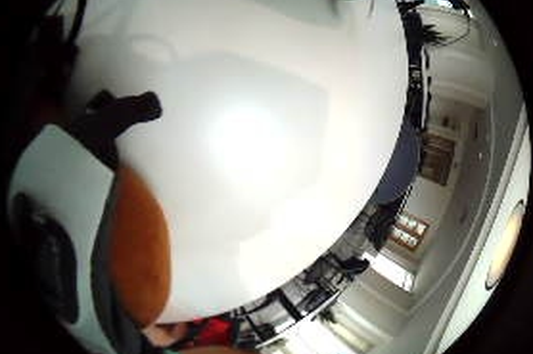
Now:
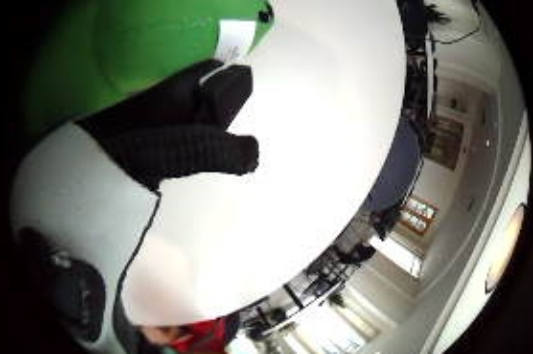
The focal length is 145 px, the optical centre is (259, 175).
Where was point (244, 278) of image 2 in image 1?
[302, 207]
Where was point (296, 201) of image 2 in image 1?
[352, 118]
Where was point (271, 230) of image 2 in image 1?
[336, 139]
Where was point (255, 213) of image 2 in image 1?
[329, 109]
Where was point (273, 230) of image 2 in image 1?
[337, 140]
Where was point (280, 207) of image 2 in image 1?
[344, 116]
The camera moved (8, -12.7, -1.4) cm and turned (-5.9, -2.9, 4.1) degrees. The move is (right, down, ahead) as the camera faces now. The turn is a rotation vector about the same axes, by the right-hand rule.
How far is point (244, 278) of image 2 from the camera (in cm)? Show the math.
Match in image 1: (302, 207)
Lens distortion: too large to triangulate
Estimated depth ~ 17.2 cm
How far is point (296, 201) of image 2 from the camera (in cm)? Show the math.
Match in image 1: (352, 118)
Lens distortion: too large to triangulate
Estimated depth ~ 15.8 cm
